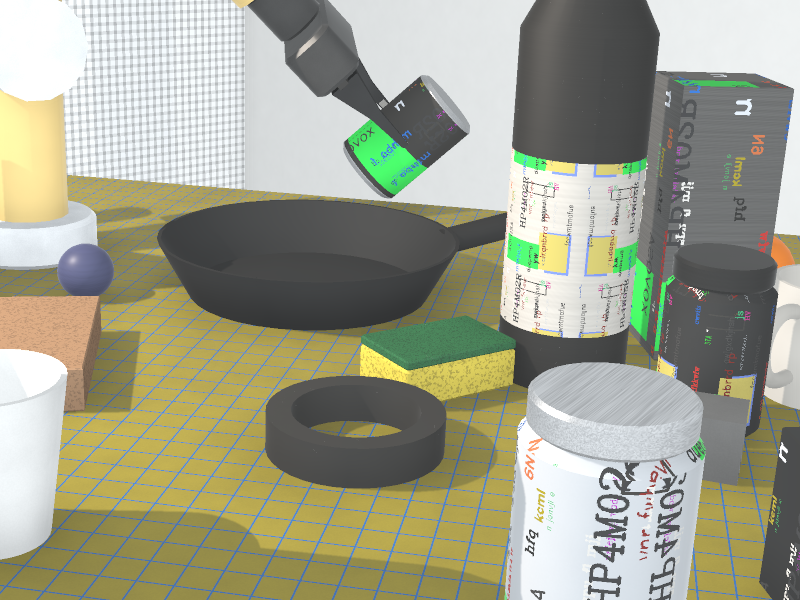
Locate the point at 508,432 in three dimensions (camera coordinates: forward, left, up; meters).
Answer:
(0.763, -0.066, -0.081)

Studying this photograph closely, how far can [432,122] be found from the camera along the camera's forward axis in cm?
119.9

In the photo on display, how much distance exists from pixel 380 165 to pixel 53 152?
0.323 metres

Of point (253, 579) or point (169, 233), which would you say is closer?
point (253, 579)

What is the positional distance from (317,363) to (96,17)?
3.705 metres

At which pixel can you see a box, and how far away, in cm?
(706, 176), 85.0 cm

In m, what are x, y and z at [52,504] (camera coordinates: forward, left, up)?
(0.618, 0.172, -0.101)

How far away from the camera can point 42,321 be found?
83.4 cm

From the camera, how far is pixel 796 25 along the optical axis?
119.97 inches

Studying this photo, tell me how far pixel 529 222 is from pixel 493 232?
24.2 centimetres

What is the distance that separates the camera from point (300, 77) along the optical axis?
3.728ft

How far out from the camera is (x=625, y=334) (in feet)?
2.738

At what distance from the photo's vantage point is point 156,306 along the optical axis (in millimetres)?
958

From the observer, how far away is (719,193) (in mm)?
855

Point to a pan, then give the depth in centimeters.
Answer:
(315, 255), 109.0 centimeters

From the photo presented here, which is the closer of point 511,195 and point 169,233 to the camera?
point 511,195

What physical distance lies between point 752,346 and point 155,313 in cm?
44.4

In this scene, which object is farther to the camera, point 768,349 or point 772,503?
point 768,349

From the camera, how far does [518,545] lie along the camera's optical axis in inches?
19.75
